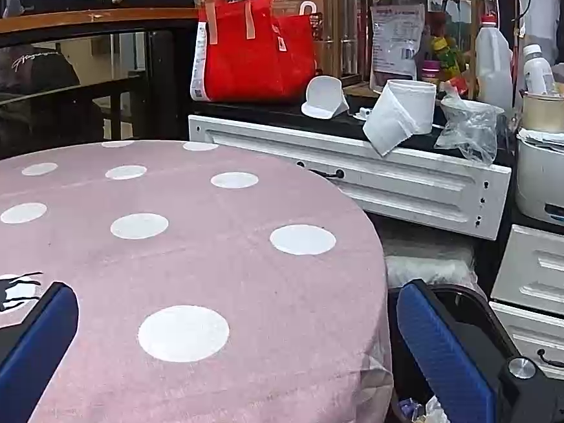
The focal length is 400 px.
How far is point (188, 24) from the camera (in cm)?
106.1
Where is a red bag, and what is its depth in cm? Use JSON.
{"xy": [250, 53], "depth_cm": 93.1}
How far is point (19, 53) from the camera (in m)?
1.619
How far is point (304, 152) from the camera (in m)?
0.872
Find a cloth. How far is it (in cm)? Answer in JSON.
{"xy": [222, 385], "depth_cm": 24.5}
